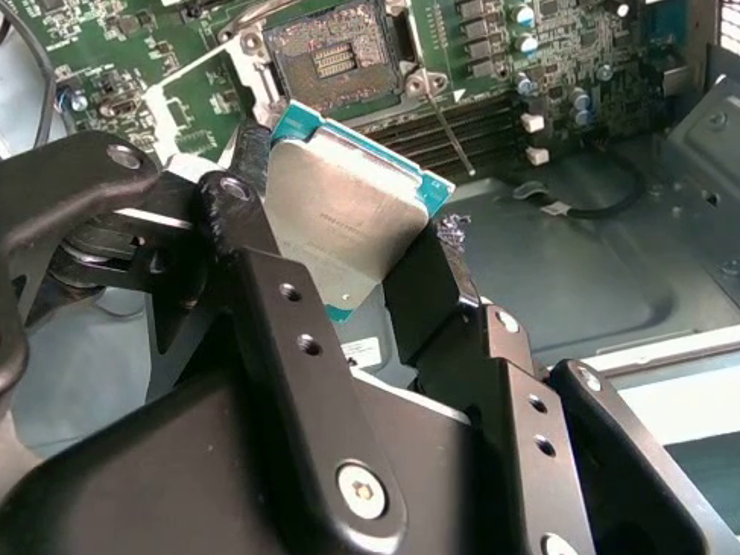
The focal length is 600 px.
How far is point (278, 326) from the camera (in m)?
0.080
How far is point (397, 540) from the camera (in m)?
0.061
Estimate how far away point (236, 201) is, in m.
0.110
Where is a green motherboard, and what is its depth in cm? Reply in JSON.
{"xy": [397, 0], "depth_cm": 28.1}
